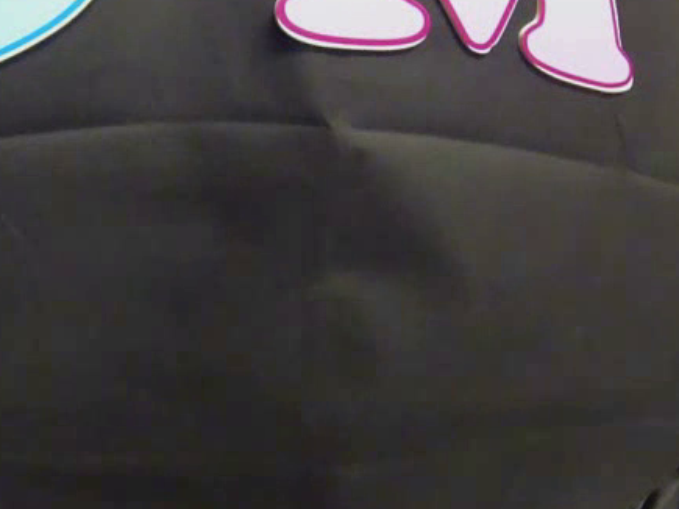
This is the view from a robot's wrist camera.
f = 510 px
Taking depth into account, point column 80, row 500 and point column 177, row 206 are 406 millimetres apart.
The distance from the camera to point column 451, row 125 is 412 millimetres.
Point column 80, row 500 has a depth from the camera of 462 millimetres.
